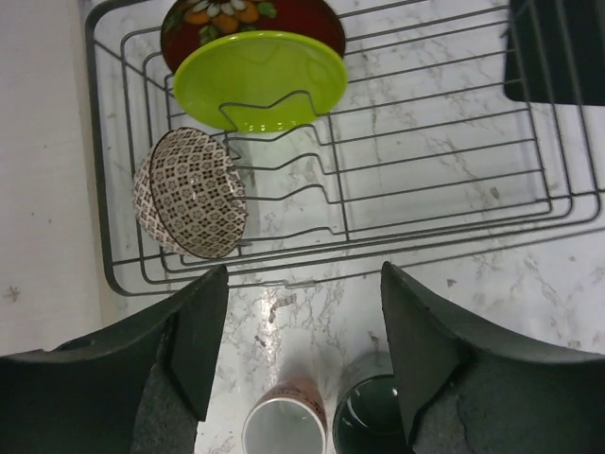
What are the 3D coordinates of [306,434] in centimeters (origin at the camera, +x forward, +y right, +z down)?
(32.7, -0.1, 18.3)

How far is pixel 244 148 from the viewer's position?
405 mm

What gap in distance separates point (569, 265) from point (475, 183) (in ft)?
0.391

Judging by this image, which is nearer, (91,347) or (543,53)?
(91,347)

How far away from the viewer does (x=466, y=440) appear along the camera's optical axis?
0.074 m

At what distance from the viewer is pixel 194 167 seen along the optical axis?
13.88 inches

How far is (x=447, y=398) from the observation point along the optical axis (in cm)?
7.9

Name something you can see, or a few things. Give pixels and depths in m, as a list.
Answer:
- red bowl (250, 17): 0.267 m
- plate (260, 79): 0.304 m
- rack (454, 142): 0.379 m
- small bowl (190, 194): 0.354 m

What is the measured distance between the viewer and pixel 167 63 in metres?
0.297

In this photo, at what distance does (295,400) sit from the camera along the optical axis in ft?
0.960

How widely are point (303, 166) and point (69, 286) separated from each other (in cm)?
25.6

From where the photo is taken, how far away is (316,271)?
1.266 feet

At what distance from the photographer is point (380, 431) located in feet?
1.168

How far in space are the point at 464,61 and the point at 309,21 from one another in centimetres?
20.2

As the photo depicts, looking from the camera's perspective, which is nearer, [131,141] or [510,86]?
[510,86]

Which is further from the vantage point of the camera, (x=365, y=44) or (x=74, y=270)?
(x=365, y=44)

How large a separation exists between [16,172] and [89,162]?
77mm

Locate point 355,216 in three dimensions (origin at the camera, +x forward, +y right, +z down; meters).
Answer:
(0.385, 0.050, -0.013)
